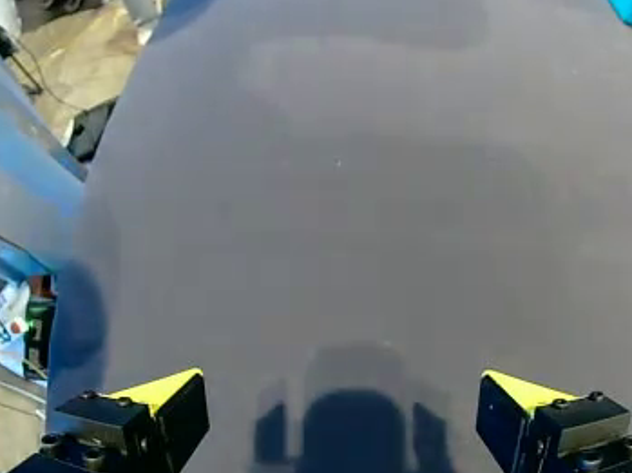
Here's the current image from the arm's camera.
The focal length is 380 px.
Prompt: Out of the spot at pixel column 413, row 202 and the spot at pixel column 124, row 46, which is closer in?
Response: the spot at pixel column 413, row 202

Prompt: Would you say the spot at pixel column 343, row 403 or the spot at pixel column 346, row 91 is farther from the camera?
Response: the spot at pixel column 346, row 91

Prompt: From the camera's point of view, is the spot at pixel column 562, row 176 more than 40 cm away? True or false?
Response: false

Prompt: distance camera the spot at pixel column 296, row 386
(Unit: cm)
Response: approximately 24.4 cm

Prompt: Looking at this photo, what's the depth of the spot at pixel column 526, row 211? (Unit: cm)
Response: approximately 26.7 cm

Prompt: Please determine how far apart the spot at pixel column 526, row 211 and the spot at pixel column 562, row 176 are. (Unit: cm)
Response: approximately 5.5 cm

